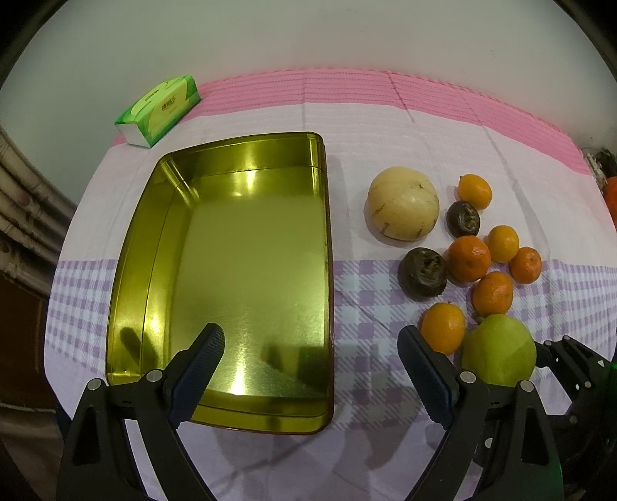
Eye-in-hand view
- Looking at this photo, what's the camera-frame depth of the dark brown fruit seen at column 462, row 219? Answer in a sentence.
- The camera sees the dark brown fruit seen at column 462, row 219 at a depth of 0.188m.
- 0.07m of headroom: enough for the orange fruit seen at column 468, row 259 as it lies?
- yes
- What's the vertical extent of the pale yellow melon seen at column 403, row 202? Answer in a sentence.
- As it sits, the pale yellow melon seen at column 403, row 202 is 0.047m tall.
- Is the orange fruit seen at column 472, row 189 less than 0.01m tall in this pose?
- no
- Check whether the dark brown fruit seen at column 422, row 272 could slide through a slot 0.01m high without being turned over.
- no
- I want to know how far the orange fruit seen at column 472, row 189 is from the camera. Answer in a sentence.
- The orange fruit seen at column 472, row 189 has a depth from the camera of 0.193m.
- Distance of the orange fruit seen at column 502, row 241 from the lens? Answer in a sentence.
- The depth of the orange fruit seen at column 502, row 241 is 0.168m.
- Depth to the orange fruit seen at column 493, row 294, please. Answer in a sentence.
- Judging by eye, the orange fruit seen at column 493, row 294 is 0.148m from the camera.
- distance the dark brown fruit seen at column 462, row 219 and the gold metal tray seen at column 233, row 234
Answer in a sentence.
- The dark brown fruit seen at column 462, row 219 and the gold metal tray seen at column 233, row 234 sit about 0.218m from each other.
